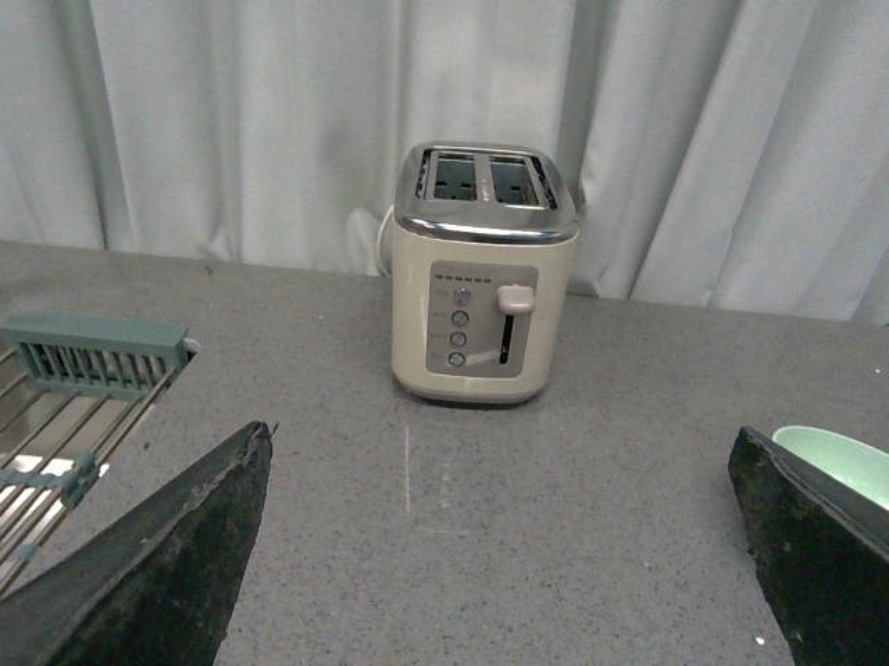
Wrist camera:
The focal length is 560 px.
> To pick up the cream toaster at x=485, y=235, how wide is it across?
5.6in
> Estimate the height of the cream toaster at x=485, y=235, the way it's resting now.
7.5in
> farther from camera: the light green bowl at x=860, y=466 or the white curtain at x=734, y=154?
the white curtain
